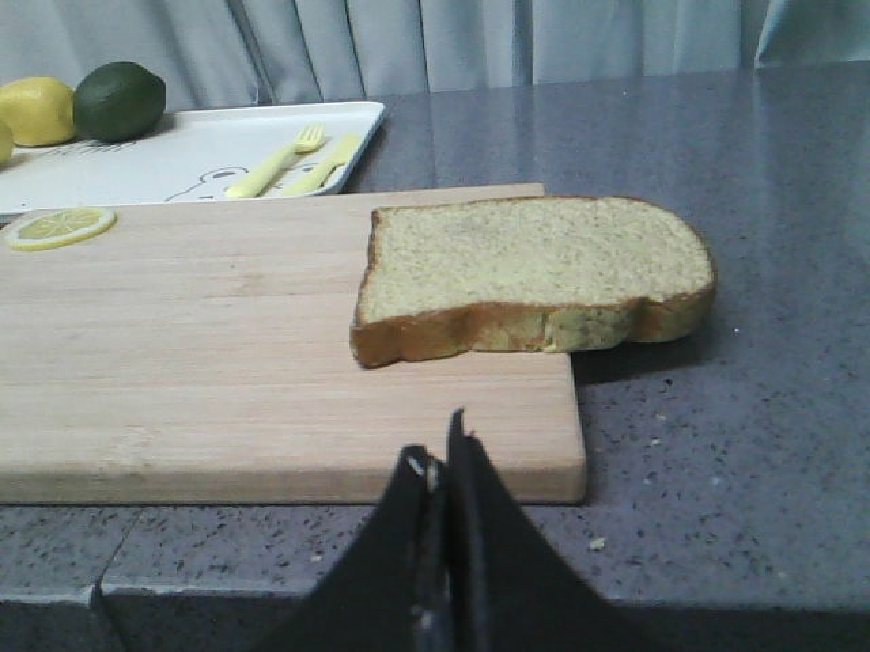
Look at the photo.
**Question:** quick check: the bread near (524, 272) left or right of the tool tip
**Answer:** Right

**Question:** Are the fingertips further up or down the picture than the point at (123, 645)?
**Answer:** Up

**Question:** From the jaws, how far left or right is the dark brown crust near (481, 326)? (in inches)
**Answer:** 0.6 in right

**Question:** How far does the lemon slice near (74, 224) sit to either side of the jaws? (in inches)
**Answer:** 8.4 in left

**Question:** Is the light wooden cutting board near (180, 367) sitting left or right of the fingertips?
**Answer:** Left

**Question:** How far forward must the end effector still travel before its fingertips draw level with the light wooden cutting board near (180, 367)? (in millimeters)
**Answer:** 135 mm

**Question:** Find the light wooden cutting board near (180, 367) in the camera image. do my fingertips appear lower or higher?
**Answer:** Lower

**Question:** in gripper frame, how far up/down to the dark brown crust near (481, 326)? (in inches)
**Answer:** 0.8 in down

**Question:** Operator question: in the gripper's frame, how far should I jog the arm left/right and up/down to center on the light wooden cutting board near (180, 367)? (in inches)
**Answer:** 3.9 in left / 1.6 in down

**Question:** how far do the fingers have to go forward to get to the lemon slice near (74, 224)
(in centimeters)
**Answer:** 28.7 cm

